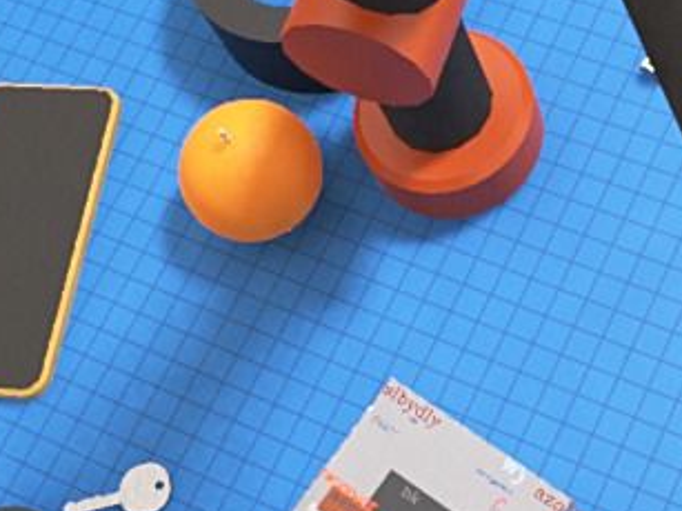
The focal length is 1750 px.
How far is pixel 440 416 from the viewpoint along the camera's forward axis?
68.6 centimetres

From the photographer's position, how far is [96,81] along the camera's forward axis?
829 mm

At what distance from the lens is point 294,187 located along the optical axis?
2.400 ft

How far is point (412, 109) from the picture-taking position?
68.9 cm

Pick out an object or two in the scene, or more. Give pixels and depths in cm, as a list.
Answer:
- phone (12, 243): 79.6 cm

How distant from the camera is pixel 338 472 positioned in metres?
0.689
